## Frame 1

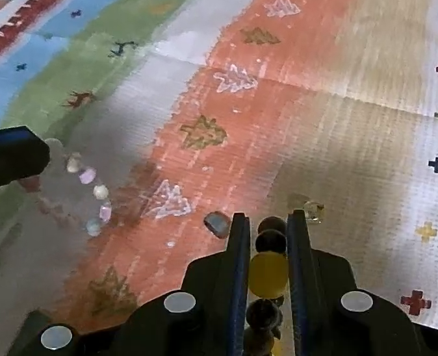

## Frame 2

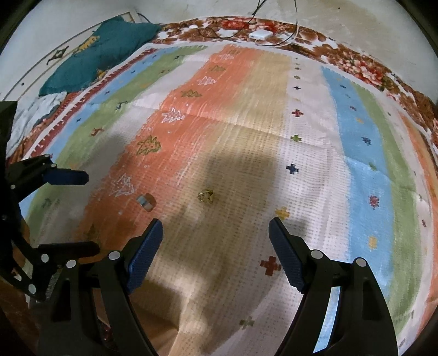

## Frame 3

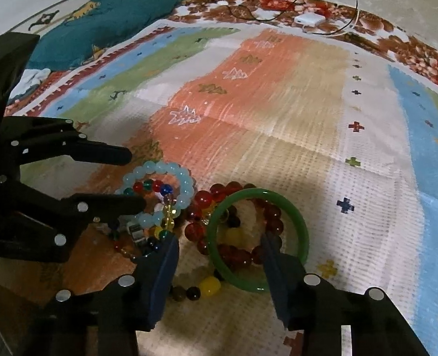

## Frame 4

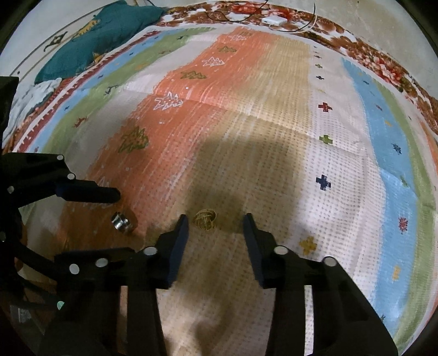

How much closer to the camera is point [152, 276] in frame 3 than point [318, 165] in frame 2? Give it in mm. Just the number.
112
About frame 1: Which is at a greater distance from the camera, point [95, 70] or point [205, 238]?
point [95, 70]
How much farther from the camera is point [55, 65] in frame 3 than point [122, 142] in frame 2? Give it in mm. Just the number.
236
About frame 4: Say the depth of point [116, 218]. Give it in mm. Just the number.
110
